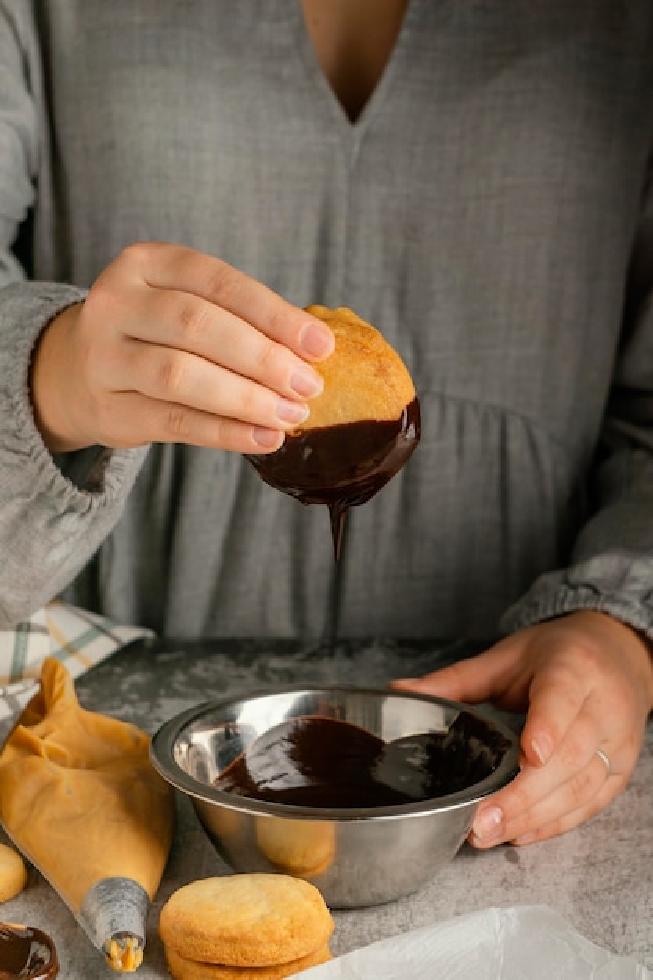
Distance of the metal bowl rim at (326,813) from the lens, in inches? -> 32.7 inches.
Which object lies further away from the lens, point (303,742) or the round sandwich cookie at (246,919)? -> Point (303,742).
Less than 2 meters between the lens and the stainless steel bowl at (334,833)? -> Yes.
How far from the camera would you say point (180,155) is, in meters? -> 1.177 meters.
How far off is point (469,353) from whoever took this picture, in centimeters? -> 123.5 centimeters.
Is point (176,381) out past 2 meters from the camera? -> No.
